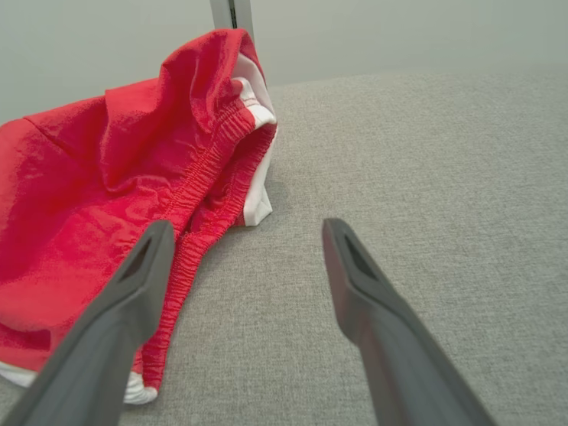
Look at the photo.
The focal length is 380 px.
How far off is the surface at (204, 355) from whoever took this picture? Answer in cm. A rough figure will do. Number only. 19
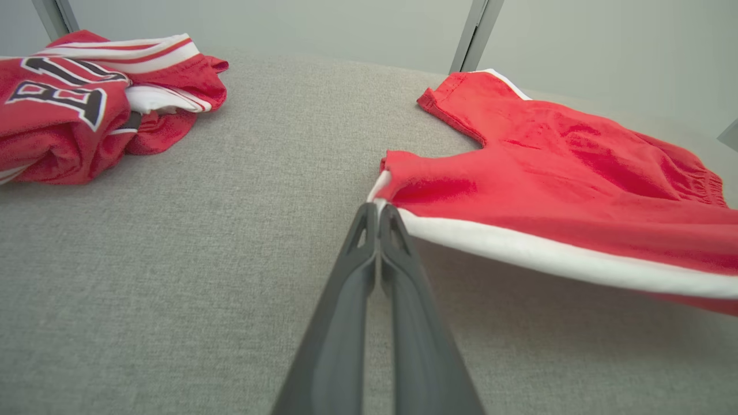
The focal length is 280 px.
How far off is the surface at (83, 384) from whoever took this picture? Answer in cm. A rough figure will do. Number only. 12
